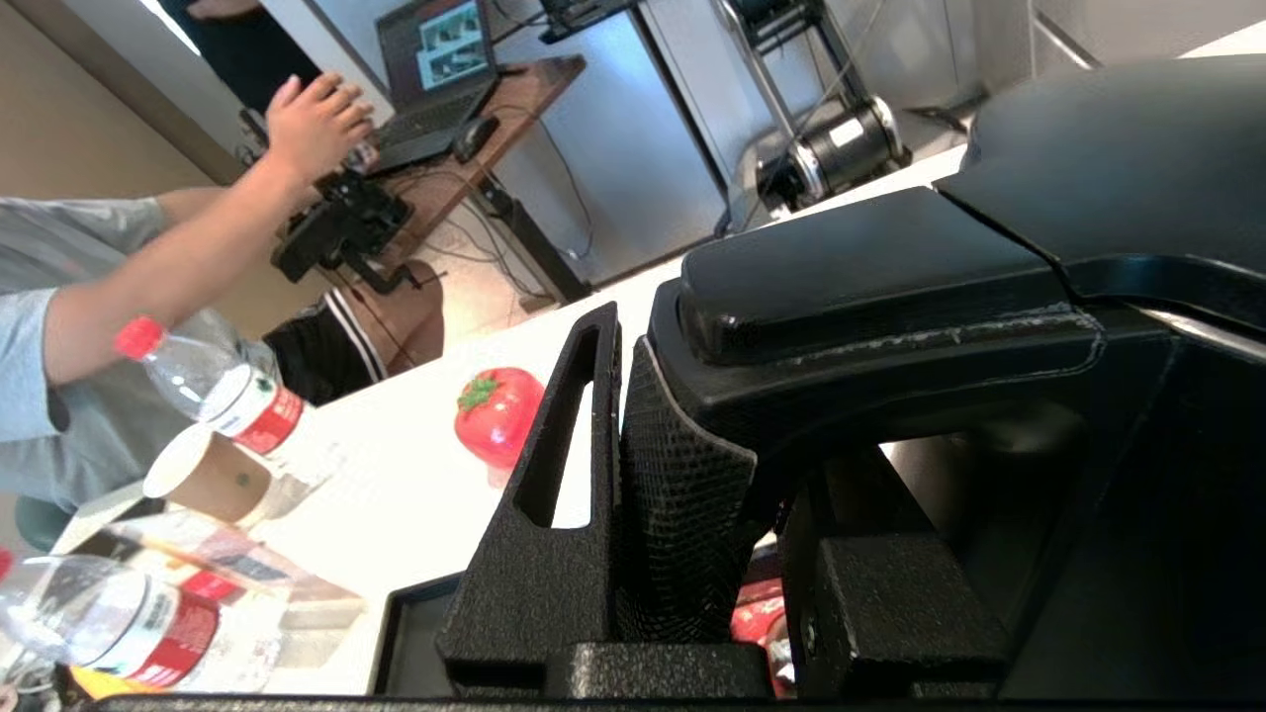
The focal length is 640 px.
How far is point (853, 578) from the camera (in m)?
0.076
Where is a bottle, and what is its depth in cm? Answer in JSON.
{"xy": [94, 614], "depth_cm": 40.9}
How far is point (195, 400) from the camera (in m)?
0.540
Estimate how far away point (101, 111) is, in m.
2.255
